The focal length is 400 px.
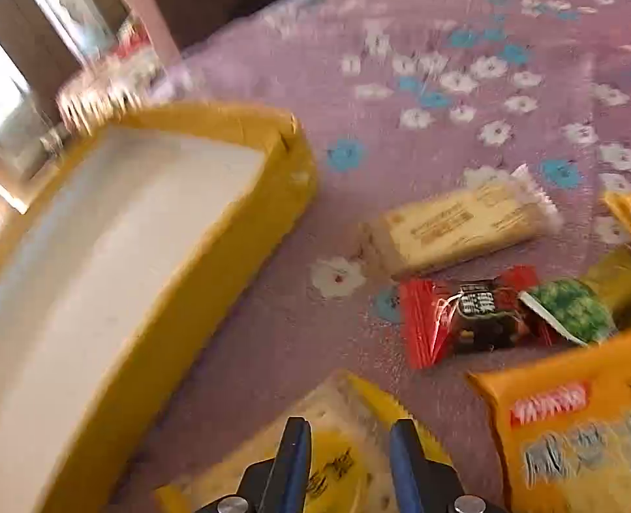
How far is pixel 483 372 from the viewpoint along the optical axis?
140 millimetres

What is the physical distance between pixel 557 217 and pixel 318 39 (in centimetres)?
26.3

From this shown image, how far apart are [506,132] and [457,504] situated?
20.6 cm

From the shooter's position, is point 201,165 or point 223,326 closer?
point 223,326

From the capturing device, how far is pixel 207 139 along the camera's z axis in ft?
0.887

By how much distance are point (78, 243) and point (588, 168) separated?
13.28 inches

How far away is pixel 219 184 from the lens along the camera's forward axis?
0.810 feet

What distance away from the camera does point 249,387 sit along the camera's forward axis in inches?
6.55

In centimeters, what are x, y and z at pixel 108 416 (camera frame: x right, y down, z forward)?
(-8.6, 6.1, 13.9)

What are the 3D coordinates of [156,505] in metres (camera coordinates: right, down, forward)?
(-0.074, 0.107, 0.144)

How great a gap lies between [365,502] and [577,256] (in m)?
0.139

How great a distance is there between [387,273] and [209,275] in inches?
3.01

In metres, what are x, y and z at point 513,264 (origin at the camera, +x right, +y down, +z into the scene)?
(0.087, 0.001, 0.163)

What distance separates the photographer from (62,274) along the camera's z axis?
253 mm

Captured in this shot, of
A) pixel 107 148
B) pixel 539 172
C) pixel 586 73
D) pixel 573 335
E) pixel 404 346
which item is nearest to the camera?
pixel 573 335

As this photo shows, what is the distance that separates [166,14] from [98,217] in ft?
3.706

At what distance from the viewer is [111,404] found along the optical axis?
0.139m

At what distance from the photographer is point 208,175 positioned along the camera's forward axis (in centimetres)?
25.7

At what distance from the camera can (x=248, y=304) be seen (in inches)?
7.57

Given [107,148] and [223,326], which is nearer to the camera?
[223,326]

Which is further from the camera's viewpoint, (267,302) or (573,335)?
(267,302)

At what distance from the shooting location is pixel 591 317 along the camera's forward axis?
120mm

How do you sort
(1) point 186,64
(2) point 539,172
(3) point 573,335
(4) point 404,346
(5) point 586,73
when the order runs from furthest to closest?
(1) point 186,64 → (5) point 586,73 → (2) point 539,172 → (4) point 404,346 → (3) point 573,335
